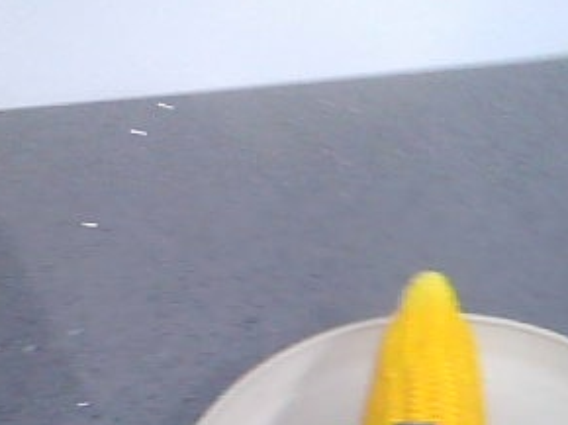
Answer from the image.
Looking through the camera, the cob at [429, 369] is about 0.349 metres away.
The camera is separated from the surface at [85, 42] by 0.667 metres.
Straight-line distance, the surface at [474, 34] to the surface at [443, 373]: 0.372 metres.
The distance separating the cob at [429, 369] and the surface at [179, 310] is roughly 0.163 metres.
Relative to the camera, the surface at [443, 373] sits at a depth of 0.347 metres.
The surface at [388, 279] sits 0.473 metres from the camera.
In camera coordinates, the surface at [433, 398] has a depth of 0.335 metres.
